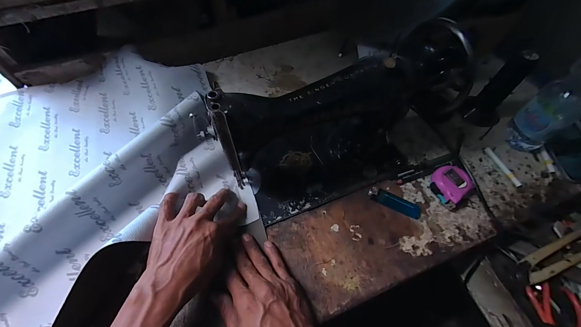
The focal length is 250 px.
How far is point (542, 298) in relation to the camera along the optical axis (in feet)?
1.42

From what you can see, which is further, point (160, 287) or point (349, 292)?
point (349, 292)

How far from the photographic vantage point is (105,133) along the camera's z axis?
50.0cm

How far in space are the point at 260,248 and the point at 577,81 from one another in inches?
20.39

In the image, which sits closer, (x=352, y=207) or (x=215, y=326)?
(x=215, y=326)

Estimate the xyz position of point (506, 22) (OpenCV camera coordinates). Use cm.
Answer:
(44.1, -28.7, 51.7)

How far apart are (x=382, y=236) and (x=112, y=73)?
0.65 meters

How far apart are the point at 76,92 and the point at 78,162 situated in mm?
197

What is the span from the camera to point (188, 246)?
12.10 inches

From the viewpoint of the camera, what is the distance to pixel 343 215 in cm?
41.7

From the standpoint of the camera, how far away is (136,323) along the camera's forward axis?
0.851 feet

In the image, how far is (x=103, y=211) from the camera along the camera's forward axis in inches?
16.04

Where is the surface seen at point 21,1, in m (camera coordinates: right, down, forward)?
(-0.487, -0.292, 0.458)

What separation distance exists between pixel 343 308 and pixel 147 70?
22.17 inches

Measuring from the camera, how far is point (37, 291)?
1.173 feet

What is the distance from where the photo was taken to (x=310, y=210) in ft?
1.39

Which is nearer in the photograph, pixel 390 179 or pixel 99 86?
pixel 390 179

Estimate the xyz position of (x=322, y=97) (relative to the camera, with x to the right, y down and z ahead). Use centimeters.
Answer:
(4.1, -8.3, 32.0)

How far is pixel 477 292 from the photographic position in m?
0.47

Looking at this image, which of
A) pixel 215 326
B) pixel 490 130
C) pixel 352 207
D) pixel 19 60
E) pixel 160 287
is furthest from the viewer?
pixel 19 60

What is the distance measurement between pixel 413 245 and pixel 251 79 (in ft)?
1.51

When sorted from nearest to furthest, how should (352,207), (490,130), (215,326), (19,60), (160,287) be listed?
1. (160,287)
2. (215,326)
3. (352,207)
4. (490,130)
5. (19,60)

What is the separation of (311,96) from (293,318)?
274 millimetres
